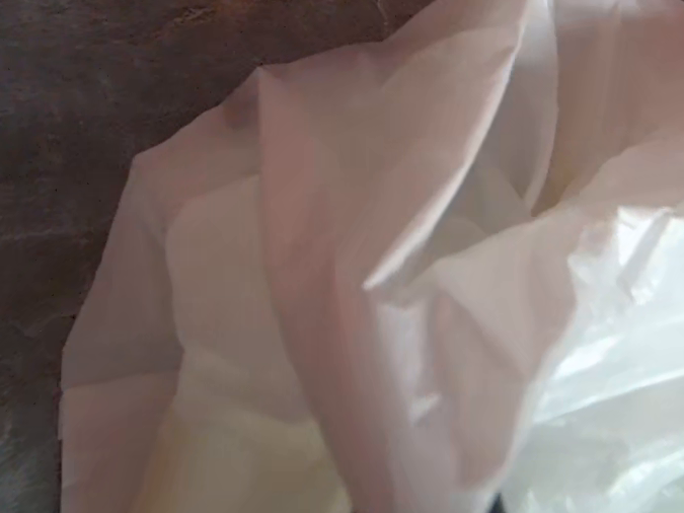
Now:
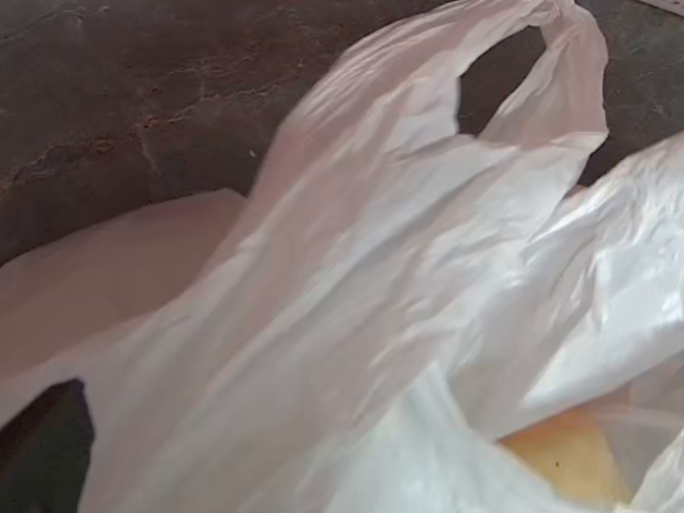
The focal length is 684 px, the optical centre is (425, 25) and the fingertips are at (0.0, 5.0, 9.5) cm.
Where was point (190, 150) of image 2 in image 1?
[417, 16]
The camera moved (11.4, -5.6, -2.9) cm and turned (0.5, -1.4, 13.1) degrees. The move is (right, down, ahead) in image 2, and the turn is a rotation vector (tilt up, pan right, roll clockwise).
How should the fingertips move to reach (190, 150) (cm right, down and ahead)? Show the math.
Match in image 1: (417, 16)
Lens distortion: small
With the camera's turn undone = (417, 16) rotated by (-0.5, 1.4, -13.1) degrees = (432, 22)
Parallax in x = 432 - 190 = 242 px
Pixels from centre = 432 - 425 = 7 px
Depth = (focal length · move right - pixels from centre · move ahead) / parallax = (684 · 11.4 - 7 · (-2.9)) / 242 = (7797.6 - (-20.3)) / 242 = 7817.9 / 242 = 32.3 cm
Right of the camera ≈ -11.2 cm
Down from the camera ≈ 5.5 cm
From the fingertips = (right, down, depth) - fingertips = (-11.2, 5.5, 32.3) - (0.0, 5.0, 9.5) = (-11.2, 0.5, 22.8) cm
Would closing now pinch that exact spot? no
